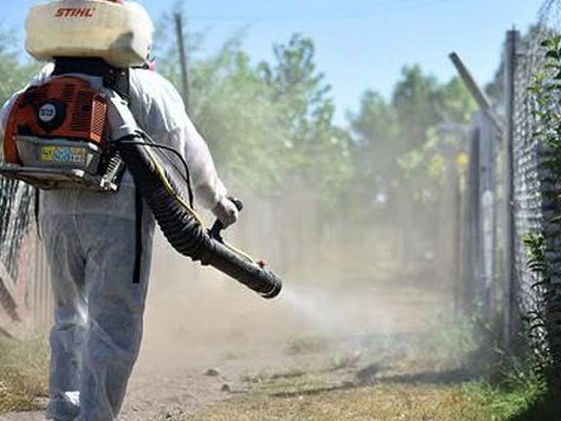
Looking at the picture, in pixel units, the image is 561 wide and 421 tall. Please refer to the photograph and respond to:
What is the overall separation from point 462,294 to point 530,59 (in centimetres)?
894

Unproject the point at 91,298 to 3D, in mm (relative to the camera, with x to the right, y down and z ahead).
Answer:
(-817, 381, 8774)

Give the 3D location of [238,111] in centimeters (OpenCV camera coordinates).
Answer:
(-78, -183, 3776)

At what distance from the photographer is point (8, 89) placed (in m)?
26.6

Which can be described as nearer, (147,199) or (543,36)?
(147,199)

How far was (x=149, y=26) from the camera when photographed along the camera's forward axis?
9068mm

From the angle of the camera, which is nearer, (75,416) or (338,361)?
(75,416)

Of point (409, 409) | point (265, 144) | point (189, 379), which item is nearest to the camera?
point (409, 409)

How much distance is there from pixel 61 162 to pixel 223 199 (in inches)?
57.5

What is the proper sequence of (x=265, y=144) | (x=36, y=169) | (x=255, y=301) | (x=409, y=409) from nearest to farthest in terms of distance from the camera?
(x=36, y=169) → (x=409, y=409) → (x=255, y=301) → (x=265, y=144)

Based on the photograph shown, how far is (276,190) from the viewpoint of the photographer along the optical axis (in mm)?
54128

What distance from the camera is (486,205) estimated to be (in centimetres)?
1844

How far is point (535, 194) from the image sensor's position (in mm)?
12142

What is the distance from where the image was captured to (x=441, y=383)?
526 inches

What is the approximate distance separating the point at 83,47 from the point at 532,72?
4.93 meters

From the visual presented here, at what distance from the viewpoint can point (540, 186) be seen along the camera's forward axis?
36.6 feet

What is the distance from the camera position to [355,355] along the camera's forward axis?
53.2 feet

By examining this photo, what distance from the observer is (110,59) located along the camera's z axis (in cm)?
876

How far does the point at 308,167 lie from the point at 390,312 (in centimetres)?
4441

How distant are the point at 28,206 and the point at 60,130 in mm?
8371

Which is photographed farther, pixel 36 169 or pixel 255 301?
pixel 255 301

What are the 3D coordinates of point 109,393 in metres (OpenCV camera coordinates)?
(-0.73, 0.78, 8.69)

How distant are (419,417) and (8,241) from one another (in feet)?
19.7
